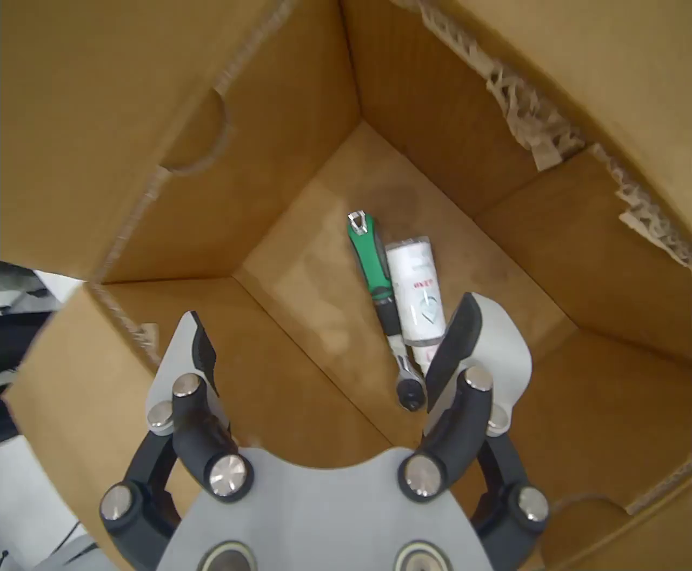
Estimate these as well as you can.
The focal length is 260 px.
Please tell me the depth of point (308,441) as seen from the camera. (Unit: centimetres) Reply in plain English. Along the camera's viewing axis, point (308,441) is 21.0 cm out.
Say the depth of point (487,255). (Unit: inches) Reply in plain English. The distance between the lens and point (487,255) is 10.1 in.
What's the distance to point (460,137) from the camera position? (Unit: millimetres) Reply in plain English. Along the camera's viewing axis, point (460,137) is 171 mm out.
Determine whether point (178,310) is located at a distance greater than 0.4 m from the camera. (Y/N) N
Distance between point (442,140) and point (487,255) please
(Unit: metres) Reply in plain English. The 3D distance between point (442,140) and point (487,255) comes to 0.125 m.
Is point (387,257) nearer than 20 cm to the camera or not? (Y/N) N
